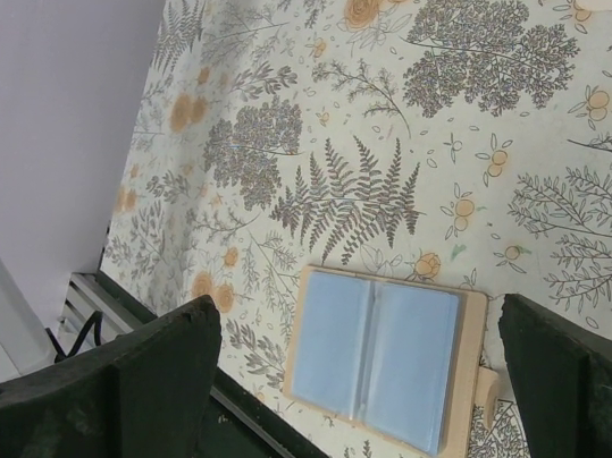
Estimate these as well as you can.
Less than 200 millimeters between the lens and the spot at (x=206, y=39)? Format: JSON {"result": false}
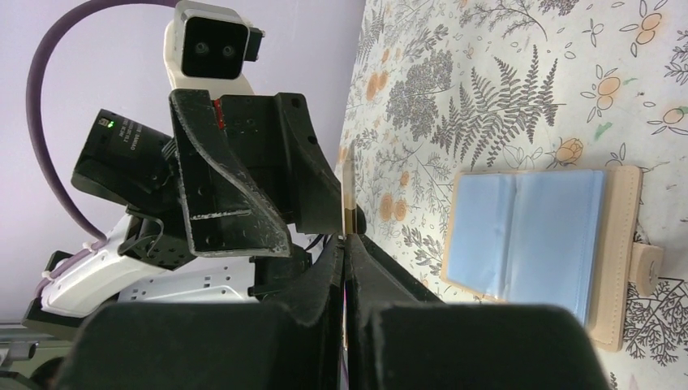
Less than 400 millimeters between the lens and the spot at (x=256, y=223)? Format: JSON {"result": true}
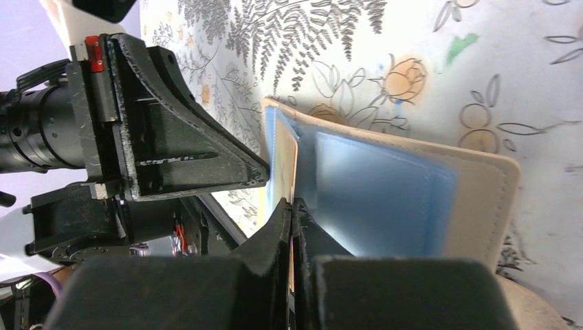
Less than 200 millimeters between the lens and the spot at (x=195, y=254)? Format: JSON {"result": false}
